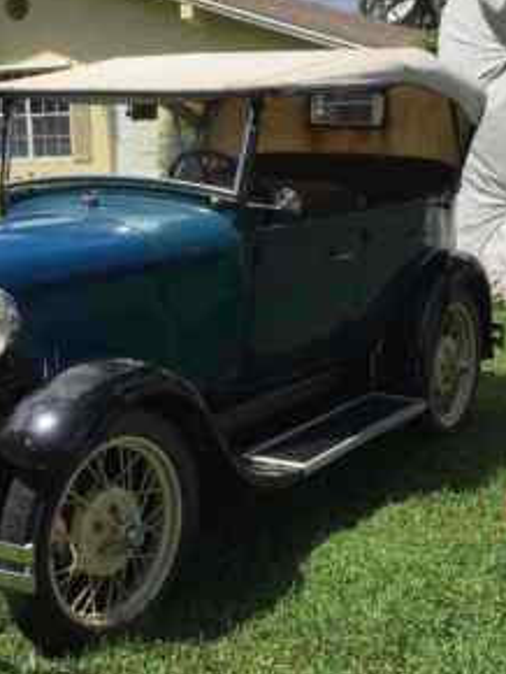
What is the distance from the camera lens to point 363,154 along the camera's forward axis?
6.13 metres

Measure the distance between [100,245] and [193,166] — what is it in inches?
36.4

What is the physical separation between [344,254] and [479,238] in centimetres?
529

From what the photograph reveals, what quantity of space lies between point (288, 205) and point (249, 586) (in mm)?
1603

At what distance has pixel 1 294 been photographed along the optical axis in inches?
145

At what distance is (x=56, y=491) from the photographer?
3.49 meters

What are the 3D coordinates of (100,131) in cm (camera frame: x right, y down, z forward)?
(-64, -85, 493)

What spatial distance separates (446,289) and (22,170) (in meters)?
2.27

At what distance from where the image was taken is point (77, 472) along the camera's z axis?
3.57 metres

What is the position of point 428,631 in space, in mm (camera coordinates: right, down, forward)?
(593, 994, 3925)

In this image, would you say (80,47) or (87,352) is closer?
(87,352)

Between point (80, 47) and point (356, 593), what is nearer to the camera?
point (356, 593)

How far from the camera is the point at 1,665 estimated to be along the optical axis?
11.9 ft

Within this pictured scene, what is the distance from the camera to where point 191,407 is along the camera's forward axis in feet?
13.2

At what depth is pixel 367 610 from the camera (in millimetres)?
4058

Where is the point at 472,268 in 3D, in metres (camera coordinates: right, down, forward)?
(1.18, -0.36, 6.46)

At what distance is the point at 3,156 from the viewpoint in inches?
214

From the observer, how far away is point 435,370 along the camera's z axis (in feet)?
19.9

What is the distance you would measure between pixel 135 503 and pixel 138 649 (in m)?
0.49

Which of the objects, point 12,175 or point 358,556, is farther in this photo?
point 12,175

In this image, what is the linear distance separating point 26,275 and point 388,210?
243 centimetres

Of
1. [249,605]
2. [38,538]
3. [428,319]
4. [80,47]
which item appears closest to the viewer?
[38,538]

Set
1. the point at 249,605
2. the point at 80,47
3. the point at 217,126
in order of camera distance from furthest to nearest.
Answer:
the point at 80,47 → the point at 217,126 → the point at 249,605
